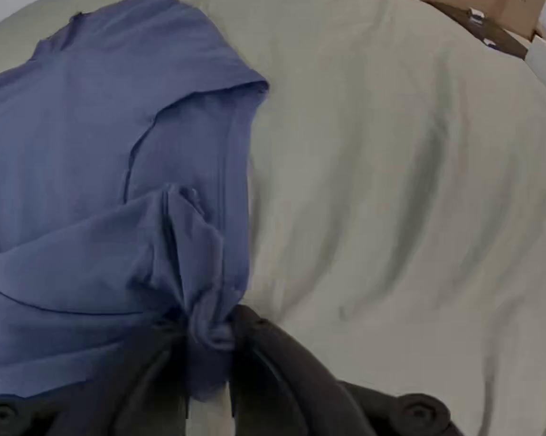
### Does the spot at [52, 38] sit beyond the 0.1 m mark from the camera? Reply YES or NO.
YES

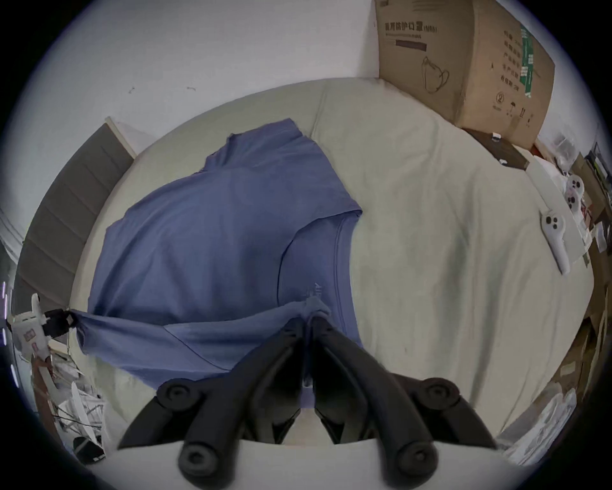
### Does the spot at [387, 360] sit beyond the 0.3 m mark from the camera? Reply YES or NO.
NO

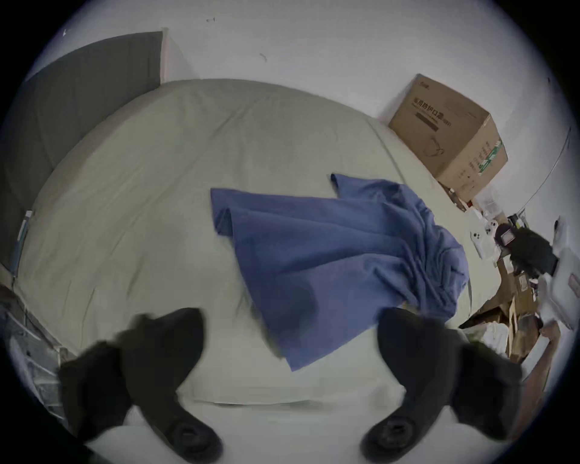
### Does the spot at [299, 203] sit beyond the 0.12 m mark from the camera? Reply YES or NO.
YES

